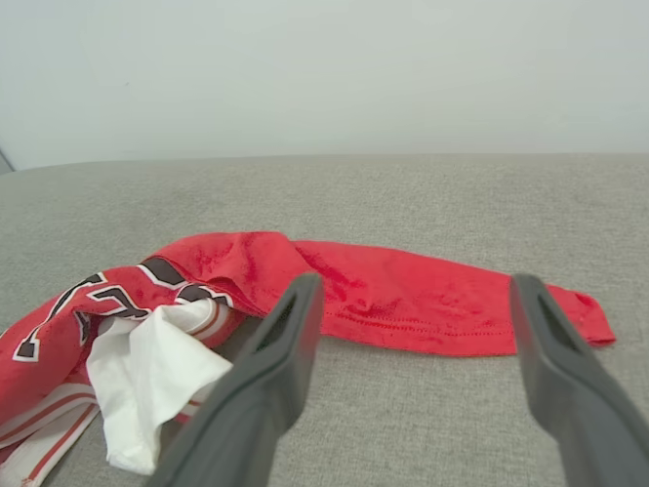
Need to know if pixel (431, 274) is further from the camera than pixel (297, 110).
no
As seen in the photo, which lies farther from the camera: pixel (94, 269) or pixel (126, 212)? Tell me briefly.
My answer is pixel (126, 212).
Compare the depth of pixel (510, 397) and pixel (279, 47); which is closer to the camera? Tell me briefly.
Should be pixel (510, 397).
What's the distance between pixel (279, 47) and pixel (297, 110)? Tell me briefly.
I'd say 3.3 inches.
